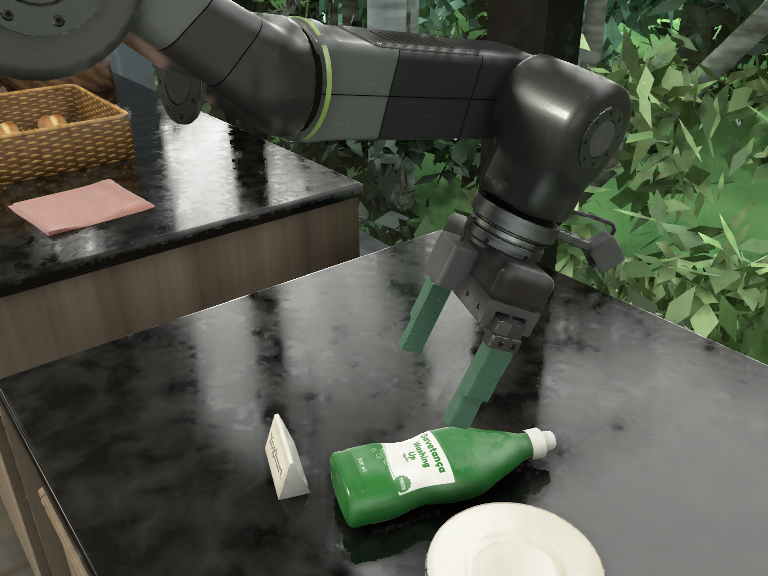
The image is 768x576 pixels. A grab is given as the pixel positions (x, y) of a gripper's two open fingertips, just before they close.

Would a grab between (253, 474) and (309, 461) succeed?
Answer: Yes

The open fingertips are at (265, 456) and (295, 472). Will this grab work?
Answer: No

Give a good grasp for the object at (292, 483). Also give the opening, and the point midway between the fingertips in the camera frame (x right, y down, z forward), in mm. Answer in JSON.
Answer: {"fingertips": [[261, 470], [299, 458]], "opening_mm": 40, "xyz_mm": [-104, 177, 734]}

